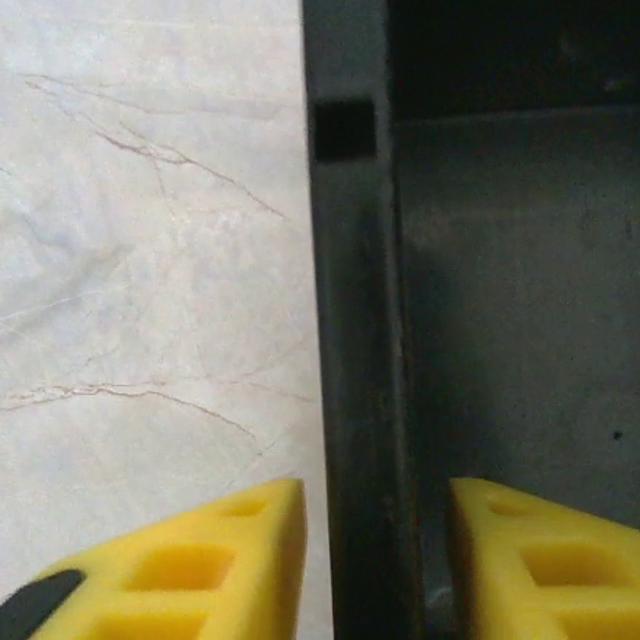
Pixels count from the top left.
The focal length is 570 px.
Using the gripper's own axes, the move from the fingertips to the black container at pixel (578, 143) is 49 mm right, 44 mm up and 71 mm forward.
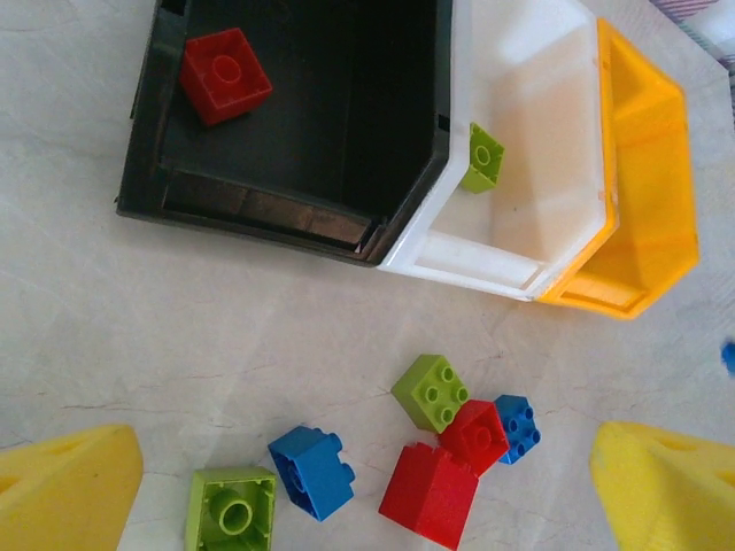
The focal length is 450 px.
Using the gripper's own axes, the move from the fingertips to the red lego at pixel (223, 79) is 63 mm left, 64 mm up and 156 mm forward.
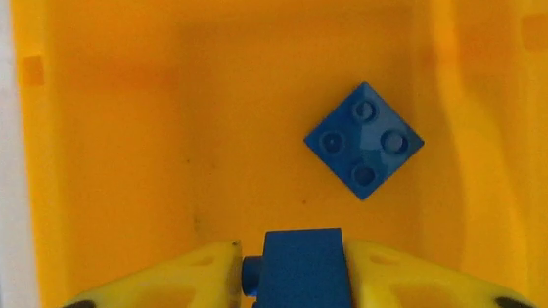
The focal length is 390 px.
Using the gripper's own axes, the move from the fingertips to the studs-up blue brick at pixel (363, 140) is 26 mm right, 3 mm up and 52 mm forward.
